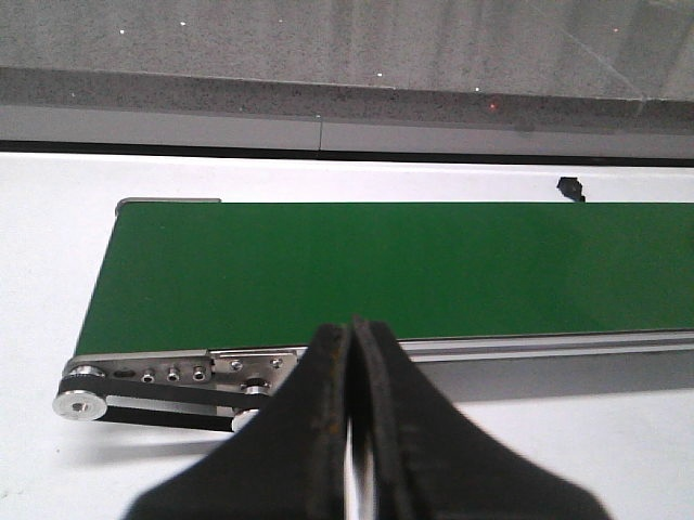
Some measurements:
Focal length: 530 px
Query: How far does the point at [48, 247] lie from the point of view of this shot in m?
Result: 0.467
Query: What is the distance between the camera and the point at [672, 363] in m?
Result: 0.433
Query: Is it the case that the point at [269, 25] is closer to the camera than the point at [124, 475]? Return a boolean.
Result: False
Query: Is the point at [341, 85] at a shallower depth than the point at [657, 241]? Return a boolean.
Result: False
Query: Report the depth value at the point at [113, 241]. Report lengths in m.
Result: 0.386
